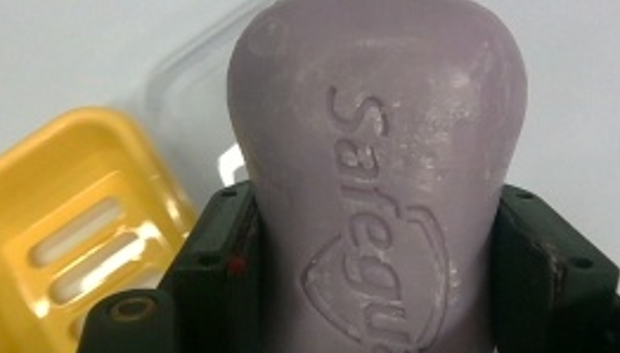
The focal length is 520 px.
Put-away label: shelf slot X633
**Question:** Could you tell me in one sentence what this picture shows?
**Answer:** A dark gripper is around a light purple bar of Safeguard soap, with a yellow slotted dish and a clear plastic item on a pale surface behind it.

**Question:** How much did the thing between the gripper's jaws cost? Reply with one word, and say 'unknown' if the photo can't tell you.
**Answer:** Unknown

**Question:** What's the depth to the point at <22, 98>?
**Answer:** 9.2 inches.

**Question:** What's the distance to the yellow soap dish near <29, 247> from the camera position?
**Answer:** 8.1 inches.

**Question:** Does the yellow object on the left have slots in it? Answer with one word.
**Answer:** Yes

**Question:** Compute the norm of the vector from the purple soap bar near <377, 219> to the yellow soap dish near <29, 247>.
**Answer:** 7.2 inches.

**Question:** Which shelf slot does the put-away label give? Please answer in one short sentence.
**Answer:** The label gives shelf slot X633.

